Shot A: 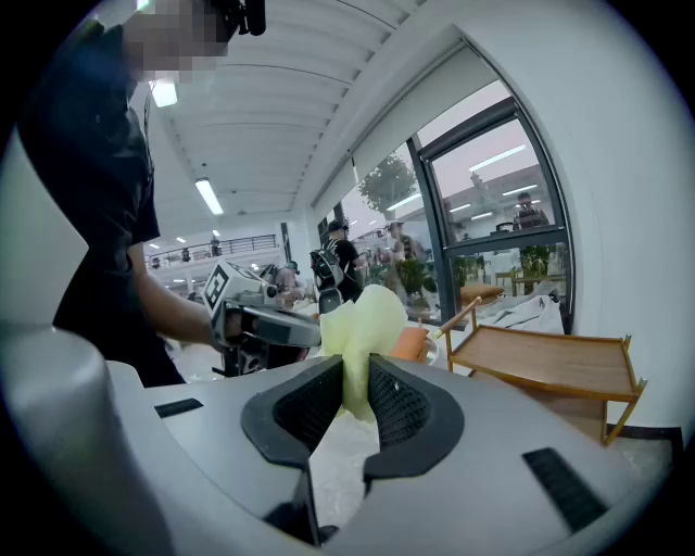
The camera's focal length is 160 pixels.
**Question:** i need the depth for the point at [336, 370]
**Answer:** 95 millimeters

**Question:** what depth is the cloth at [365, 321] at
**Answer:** 112 millimeters

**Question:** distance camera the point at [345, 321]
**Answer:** 116 millimeters

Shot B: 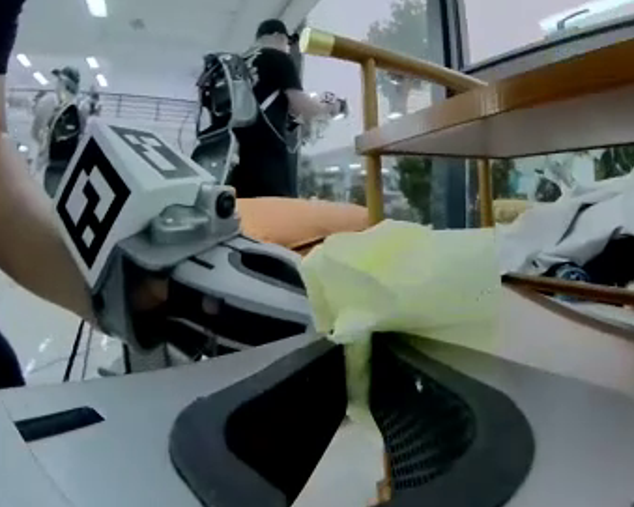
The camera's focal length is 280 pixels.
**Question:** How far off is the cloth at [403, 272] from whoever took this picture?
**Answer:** 103 millimeters

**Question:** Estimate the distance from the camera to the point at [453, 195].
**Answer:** 945 millimeters

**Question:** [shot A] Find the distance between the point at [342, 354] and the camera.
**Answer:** 107 millimeters

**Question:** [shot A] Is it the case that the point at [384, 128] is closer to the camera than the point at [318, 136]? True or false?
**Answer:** true

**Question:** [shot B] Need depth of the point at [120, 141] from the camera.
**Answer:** 125 millimeters

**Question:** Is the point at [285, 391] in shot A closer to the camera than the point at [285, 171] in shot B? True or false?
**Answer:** true

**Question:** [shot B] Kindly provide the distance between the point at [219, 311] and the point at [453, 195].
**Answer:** 1004 millimeters

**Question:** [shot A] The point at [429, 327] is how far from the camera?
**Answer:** 1347 millimeters

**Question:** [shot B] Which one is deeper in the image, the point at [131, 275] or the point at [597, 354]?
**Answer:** the point at [597, 354]

